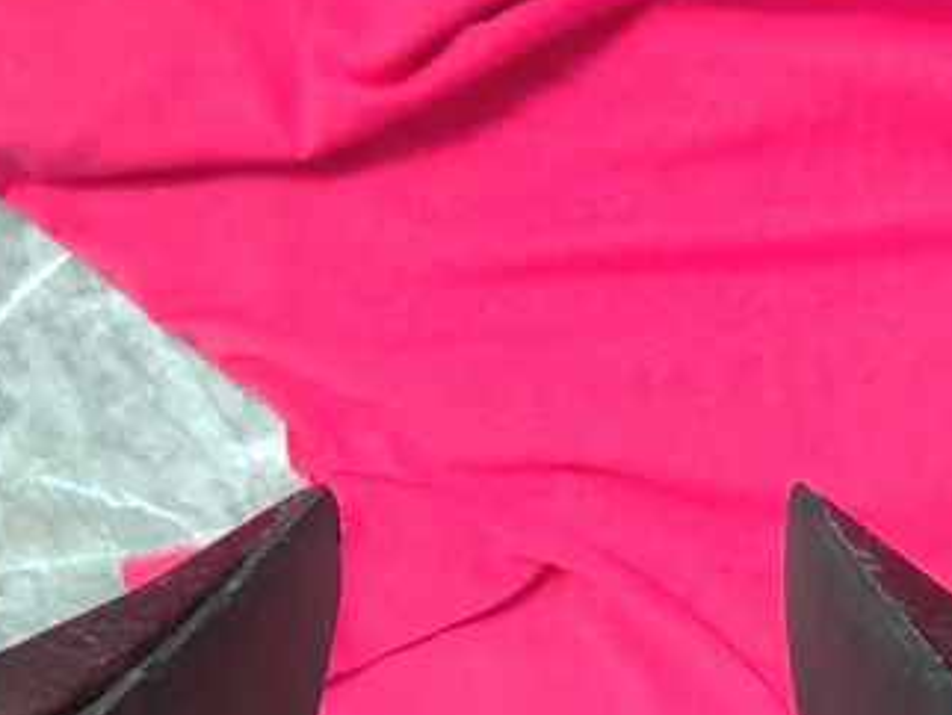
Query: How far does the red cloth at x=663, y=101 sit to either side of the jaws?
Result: 0.9 inches right.
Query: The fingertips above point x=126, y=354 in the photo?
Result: No.
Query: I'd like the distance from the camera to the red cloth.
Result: 12.2 inches.
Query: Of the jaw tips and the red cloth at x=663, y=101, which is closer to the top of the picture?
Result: The red cloth at x=663, y=101.
